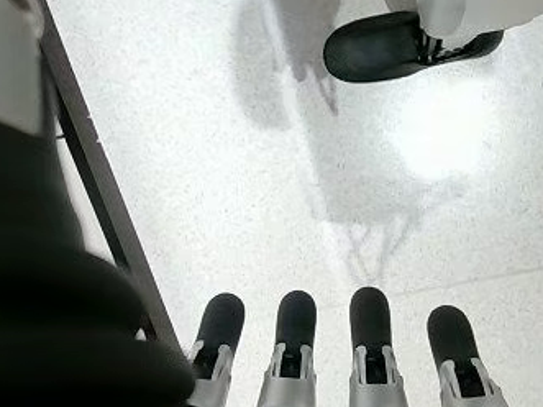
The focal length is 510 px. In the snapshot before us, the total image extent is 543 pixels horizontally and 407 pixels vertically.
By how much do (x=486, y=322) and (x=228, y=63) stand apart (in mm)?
421

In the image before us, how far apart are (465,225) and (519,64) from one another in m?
0.178

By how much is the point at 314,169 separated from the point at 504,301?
27.0cm

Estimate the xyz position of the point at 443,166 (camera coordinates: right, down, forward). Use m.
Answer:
(0.190, -0.041, 0.551)

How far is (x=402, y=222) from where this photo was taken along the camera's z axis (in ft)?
1.899

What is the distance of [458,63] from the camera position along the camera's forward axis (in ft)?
1.703

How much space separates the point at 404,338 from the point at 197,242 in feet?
0.919

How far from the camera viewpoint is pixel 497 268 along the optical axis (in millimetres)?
572

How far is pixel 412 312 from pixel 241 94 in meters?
0.326

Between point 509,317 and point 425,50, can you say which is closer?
point 425,50

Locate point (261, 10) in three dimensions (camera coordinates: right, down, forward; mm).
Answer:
(-8, -200, 541)

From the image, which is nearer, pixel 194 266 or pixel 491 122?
pixel 491 122

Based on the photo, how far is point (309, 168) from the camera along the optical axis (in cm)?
58.2

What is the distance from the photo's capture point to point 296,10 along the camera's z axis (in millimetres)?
536

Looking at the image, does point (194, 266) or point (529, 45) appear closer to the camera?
point (529, 45)

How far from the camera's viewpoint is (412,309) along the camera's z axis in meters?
0.608

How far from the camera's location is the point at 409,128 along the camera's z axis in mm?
547

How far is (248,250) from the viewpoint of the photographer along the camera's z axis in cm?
62.7

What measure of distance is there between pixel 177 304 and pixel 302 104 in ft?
0.988

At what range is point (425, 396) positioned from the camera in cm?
63.9

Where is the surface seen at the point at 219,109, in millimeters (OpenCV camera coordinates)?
(-57, -105, 579)
